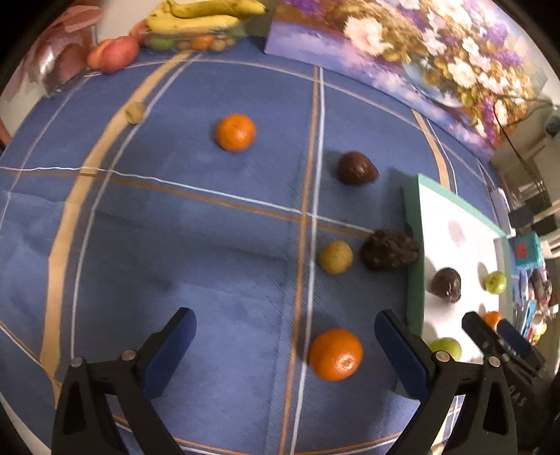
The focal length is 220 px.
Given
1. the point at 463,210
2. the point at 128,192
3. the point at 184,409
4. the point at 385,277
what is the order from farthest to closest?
the point at 463,210, the point at 385,277, the point at 128,192, the point at 184,409

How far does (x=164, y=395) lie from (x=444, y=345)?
9.60 inches

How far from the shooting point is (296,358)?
0.476ft

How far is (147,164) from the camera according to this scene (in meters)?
0.157

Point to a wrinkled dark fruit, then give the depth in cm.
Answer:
(389, 250), 15.8 cm

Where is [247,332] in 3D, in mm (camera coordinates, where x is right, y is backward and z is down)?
(-26, -143, 62)

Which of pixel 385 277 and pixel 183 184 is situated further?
pixel 385 277

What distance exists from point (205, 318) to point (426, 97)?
48.8 centimetres

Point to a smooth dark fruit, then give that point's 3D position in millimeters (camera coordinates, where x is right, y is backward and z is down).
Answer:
(356, 168), at (67, -178, -70)

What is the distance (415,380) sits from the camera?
6.0 cm

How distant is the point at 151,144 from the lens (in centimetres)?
16.3

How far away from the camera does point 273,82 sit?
0.727 ft

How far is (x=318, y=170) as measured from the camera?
0.639ft

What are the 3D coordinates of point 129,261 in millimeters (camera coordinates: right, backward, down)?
(-118, -135, 12)

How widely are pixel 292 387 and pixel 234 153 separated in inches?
8.00

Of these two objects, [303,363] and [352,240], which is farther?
[352,240]

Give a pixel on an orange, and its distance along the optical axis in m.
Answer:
(336, 354), 0.125 m

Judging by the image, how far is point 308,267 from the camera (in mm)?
167

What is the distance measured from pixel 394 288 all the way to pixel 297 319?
0.099 meters

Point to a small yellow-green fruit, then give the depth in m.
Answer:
[335, 257], 0.154 m

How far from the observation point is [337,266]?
6.10 inches
